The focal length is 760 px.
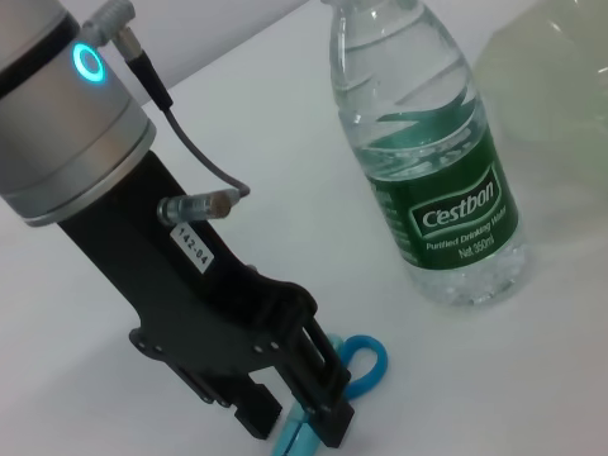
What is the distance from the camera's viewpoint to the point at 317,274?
1.461 feet

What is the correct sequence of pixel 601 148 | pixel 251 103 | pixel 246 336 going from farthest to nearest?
pixel 251 103, pixel 601 148, pixel 246 336

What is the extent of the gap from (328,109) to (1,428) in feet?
1.084

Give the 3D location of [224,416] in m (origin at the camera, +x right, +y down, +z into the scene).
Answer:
(-0.040, 0.094, 0.384)

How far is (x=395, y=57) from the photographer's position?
0.308m

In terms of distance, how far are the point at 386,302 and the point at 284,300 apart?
0.413 ft

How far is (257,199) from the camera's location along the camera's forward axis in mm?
545

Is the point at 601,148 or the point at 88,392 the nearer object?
the point at 601,148

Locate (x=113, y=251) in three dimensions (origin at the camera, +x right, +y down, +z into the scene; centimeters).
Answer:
(-6.7, 0.8, 26.9)

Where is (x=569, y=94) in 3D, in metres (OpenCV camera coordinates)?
(0.155, -0.078, 0.453)

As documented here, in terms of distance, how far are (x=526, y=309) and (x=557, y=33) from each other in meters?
0.193

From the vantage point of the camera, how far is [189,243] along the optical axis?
0.899ft

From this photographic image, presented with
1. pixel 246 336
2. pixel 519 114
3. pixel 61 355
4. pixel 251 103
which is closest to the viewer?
pixel 246 336

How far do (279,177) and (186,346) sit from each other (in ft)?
0.900

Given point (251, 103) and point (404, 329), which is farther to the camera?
point (251, 103)

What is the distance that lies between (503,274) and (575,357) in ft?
0.179

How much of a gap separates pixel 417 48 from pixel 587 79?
198 millimetres

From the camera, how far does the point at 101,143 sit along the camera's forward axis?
9.87 inches

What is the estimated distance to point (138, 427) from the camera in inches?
15.98

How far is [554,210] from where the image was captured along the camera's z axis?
0.402m

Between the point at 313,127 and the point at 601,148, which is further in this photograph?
the point at 313,127

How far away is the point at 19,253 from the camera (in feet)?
2.101

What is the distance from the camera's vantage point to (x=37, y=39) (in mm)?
234
